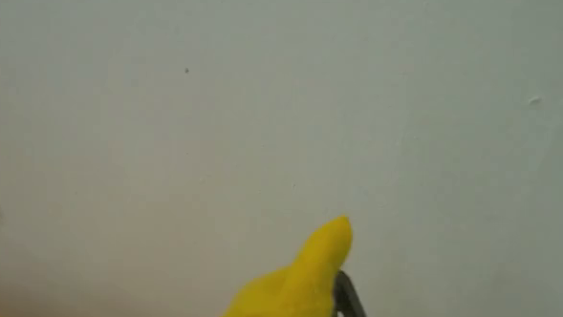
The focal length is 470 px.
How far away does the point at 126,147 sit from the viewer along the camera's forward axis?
166 millimetres

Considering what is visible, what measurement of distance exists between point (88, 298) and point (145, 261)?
0.124 ft

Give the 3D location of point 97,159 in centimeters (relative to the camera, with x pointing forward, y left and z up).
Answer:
(17.1, 6.4, -0.1)

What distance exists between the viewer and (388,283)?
0.549 ft

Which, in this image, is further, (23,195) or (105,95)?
(23,195)

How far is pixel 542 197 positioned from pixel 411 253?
46 mm

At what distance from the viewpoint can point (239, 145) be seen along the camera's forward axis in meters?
0.158

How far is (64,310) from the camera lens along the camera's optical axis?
0.207 meters

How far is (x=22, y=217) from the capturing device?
18.9cm

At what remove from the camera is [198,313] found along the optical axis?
0.192 meters

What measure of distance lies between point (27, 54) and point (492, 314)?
183 mm

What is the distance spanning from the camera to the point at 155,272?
187 millimetres

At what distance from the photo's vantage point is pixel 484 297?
16.2 centimetres

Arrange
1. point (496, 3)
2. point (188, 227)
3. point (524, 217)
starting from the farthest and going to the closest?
point (188, 227) > point (524, 217) > point (496, 3)

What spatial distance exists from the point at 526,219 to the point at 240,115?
0.099 m

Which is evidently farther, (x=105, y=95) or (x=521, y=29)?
(x=105, y=95)

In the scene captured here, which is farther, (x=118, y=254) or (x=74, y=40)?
(x=118, y=254)

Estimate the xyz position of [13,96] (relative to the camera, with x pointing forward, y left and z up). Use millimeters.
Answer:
(167, 89, 20)

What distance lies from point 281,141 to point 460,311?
0.092 metres

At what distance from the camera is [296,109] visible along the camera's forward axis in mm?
149

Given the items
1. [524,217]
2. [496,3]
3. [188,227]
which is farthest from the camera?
[188,227]

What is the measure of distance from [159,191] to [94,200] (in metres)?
0.027

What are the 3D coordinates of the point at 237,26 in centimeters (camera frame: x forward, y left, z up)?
(14.3, 1.2, 3.8)
